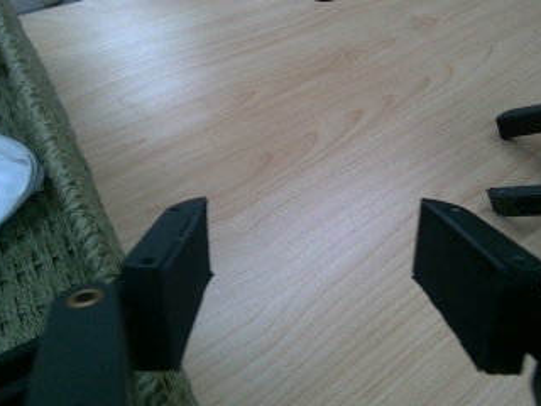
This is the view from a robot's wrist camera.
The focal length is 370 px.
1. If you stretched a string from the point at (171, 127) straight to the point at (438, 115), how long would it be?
about 0.224 m
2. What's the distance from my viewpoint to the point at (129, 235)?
about 0.237 m
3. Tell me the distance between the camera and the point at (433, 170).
about 0.282 m
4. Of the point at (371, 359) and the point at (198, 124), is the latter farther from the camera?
yep
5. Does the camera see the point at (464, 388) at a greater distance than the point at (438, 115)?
nope
